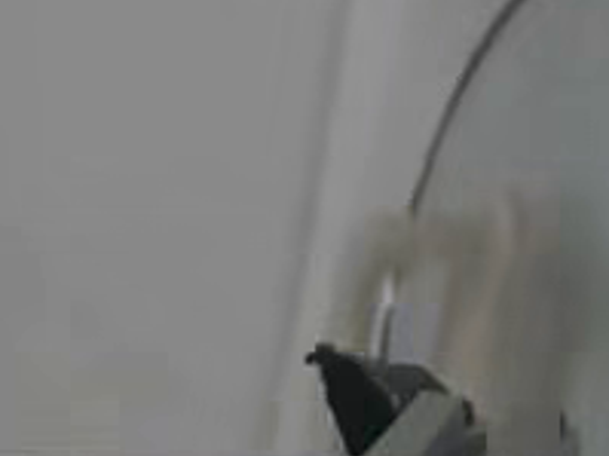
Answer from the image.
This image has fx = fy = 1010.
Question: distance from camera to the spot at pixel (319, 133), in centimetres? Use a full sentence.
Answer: In this image, the depth of the spot at pixel (319, 133) is roughly 61cm.

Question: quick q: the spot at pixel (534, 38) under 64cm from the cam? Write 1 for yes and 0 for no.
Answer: 1

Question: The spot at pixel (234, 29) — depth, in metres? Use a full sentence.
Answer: The range from the camera to the spot at pixel (234, 29) is 0.59m.

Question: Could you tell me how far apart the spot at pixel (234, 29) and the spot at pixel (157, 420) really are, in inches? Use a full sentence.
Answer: Between the spot at pixel (234, 29) and the spot at pixel (157, 420), the distance is 9in.

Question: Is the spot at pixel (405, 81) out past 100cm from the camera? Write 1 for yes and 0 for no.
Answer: 0

